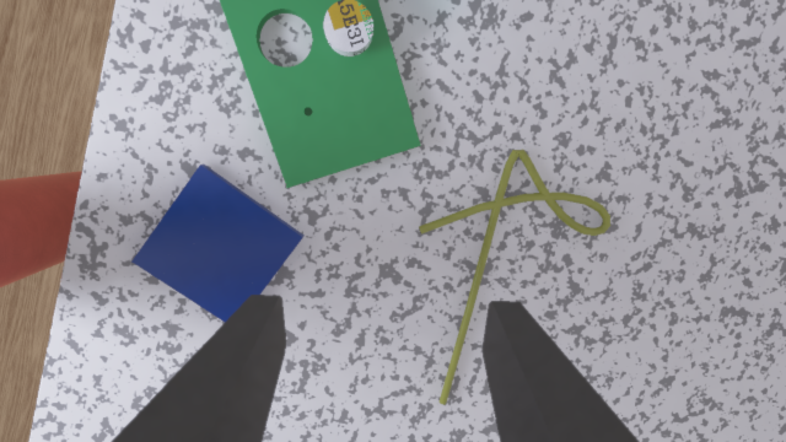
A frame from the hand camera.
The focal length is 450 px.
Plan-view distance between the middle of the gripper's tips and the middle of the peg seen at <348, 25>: 12 cm
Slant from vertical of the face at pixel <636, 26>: 90 deg
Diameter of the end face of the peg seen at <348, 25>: 3 cm
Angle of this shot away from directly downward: 11 deg
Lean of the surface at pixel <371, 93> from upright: 90 deg
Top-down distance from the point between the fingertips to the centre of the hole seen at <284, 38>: 13 cm
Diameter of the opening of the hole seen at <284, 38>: 4 cm
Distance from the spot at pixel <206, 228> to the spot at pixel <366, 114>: 15 cm
